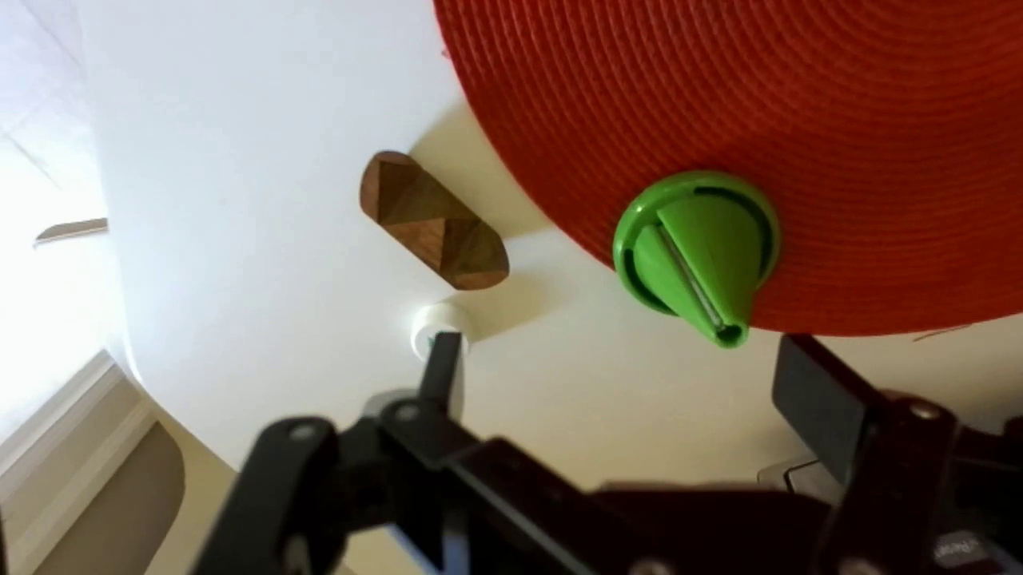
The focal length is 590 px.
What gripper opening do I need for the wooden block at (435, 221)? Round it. About 3 centimetres
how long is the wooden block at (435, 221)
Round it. About 7 centimetres
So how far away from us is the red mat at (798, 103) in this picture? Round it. About 23 centimetres
